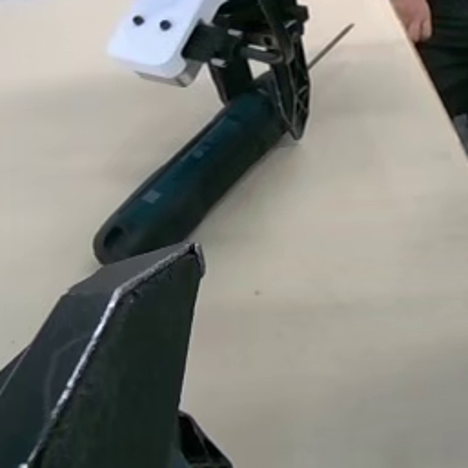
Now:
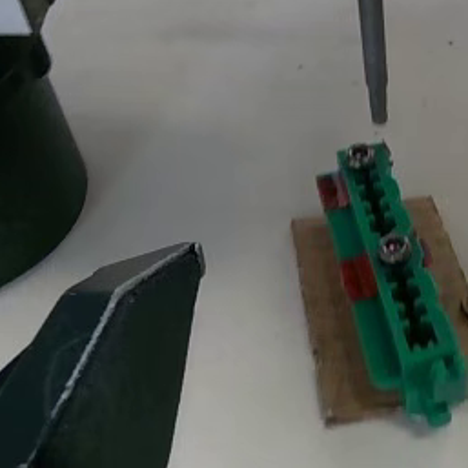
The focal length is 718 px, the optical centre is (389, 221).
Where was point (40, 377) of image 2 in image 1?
on the gripper
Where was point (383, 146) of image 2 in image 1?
out of view
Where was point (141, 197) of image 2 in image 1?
out of view
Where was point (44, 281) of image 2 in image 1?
out of view
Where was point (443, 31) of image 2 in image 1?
[398, 454]
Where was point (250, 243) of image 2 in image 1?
out of view
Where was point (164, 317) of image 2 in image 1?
on the gripper
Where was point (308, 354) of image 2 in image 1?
out of view
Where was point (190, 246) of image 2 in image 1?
on the gripper
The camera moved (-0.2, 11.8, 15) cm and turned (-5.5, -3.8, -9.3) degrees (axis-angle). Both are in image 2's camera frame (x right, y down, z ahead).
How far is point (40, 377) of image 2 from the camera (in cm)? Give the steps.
Same point in image 1: it moves with the camera, so can't triangulate
Estimated depth ≈ 6.5 cm
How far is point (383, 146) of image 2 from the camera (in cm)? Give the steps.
Same point in image 1: out of view, so can't triangulate
Estimated depth ≈ 12.4 cm
